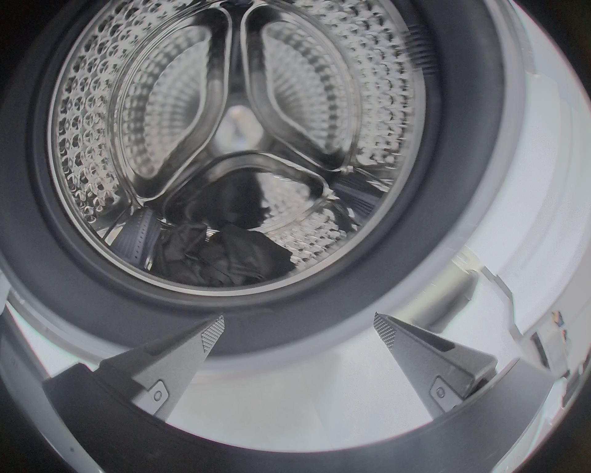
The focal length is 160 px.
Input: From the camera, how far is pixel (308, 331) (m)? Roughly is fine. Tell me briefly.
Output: Pixel (308, 331) is at a depth of 0.14 m.
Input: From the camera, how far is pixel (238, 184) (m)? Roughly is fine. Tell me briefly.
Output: Pixel (238, 184) is at a depth of 0.31 m.
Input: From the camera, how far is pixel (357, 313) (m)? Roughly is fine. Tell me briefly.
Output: Pixel (357, 313) is at a depth of 0.14 m.
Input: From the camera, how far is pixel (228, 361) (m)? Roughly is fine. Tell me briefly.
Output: Pixel (228, 361) is at a depth of 0.11 m.
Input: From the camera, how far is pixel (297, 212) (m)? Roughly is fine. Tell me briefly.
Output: Pixel (297, 212) is at a depth of 0.41 m.
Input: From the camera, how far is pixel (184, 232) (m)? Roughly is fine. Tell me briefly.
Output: Pixel (184, 232) is at a depth of 0.24 m.
